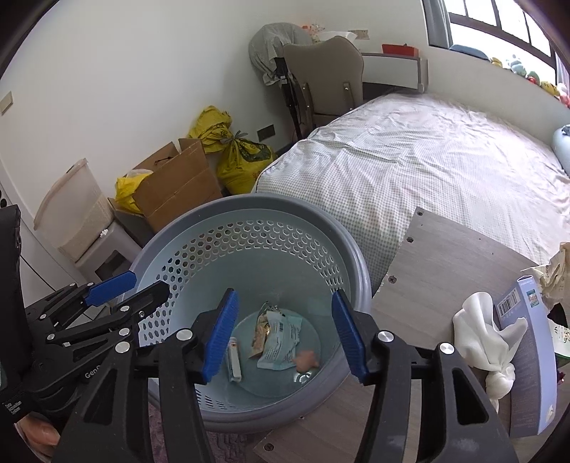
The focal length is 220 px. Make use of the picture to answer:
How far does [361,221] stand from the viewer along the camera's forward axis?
1.260 feet

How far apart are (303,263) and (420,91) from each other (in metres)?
1.245

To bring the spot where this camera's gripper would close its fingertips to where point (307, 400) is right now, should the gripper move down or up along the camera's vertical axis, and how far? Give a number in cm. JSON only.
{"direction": "down", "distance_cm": 7.0}

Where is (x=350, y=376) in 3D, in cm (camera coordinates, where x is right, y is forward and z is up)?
(5.0, 14.0, -10.7)

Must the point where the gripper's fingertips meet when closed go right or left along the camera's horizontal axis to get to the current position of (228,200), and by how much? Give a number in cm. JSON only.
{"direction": "left", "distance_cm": 7.6}

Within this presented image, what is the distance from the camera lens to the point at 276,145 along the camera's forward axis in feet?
5.350

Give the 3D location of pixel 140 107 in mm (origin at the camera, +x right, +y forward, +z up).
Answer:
(-747, 796, 676)

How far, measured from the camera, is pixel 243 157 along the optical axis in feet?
3.931

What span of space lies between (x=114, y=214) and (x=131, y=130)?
1.535 feet

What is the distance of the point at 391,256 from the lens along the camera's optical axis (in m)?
0.349

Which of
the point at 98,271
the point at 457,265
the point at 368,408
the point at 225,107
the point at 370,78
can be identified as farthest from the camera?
the point at 225,107

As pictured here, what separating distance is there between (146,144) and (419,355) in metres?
1.283

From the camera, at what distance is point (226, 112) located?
1.149 m

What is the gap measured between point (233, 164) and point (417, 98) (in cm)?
117.5

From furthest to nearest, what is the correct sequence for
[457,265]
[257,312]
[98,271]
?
[98,271] → [257,312] → [457,265]

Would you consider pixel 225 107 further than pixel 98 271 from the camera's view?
Yes

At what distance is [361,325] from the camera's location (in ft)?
0.280

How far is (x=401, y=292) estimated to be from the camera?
0.177m

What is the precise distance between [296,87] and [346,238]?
4.358 feet

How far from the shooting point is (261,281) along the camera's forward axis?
37.1cm

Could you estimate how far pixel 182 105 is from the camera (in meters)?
0.960

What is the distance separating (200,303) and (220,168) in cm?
109.9

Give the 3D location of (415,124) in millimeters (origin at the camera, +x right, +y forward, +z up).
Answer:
(499, 645, 438)

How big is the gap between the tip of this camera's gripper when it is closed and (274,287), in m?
0.251

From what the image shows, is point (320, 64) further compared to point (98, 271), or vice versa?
point (320, 64)

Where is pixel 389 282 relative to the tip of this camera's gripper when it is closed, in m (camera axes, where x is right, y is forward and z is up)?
(0.097, 0.058, -0.005)

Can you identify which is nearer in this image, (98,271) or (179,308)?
(179,308)
